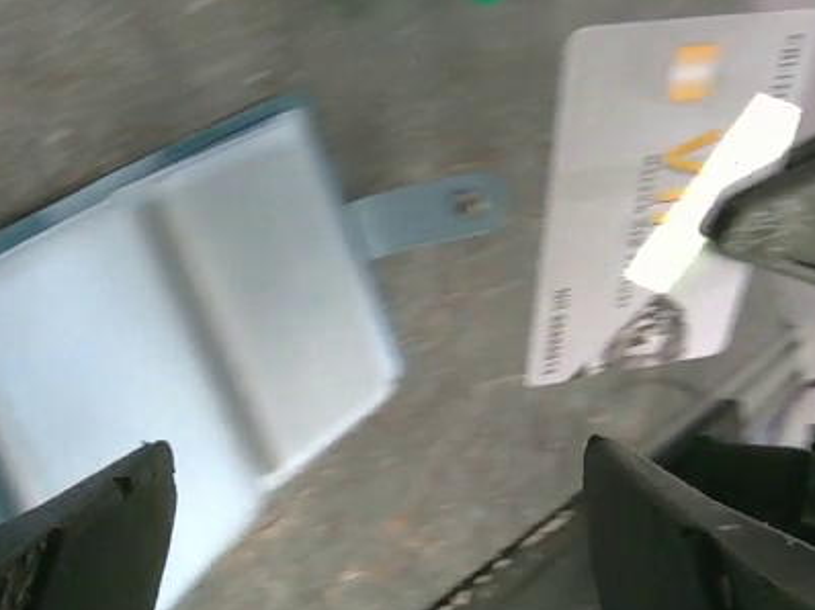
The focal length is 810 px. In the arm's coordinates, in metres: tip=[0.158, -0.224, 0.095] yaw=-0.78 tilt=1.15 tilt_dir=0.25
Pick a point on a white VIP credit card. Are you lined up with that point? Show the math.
White VIP credit card: pixel (654, 91)
Spot straight below the gripper: (114, 444)
Gap right in the image: about 0.038 m
Gap up in the image: about 0.073 m
Image right, in the arm's axes = (cos(yaw), sin(yaw)) = (cos(-0.78), sin(-0.78)) = (0.711, -0.703)
Image up, in the arm's axes = (-sin(yaw), cos(yaw)) = (0.703, 0.711)
Move = gap right * image right + gap up * image up = 0.038 * (0.711, -0.703) + 0.073 * (0.703, 0.711) = (0.078, 0.025) m
Goal = tip + move = (0.158, -0.224) + (0.078, 0.025) = (0.236, -0.199) m
Distance to move = sqrt(0.078^2 + 0.025^2) = 0.082 m
Lined up (within 0.02 m)? 0.082 >= 0.02, so no
